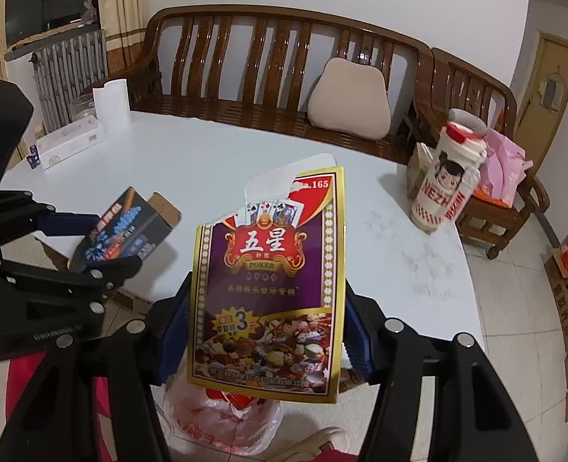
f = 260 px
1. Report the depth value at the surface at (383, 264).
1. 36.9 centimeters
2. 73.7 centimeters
1
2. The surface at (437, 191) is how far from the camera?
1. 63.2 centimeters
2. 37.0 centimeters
2
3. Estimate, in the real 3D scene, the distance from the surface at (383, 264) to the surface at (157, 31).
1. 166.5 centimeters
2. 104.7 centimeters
1
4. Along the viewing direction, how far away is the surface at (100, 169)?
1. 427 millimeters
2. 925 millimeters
1
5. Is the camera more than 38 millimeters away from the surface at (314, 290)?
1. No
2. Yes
2
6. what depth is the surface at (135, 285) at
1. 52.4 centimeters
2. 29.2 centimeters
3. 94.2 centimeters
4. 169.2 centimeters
2
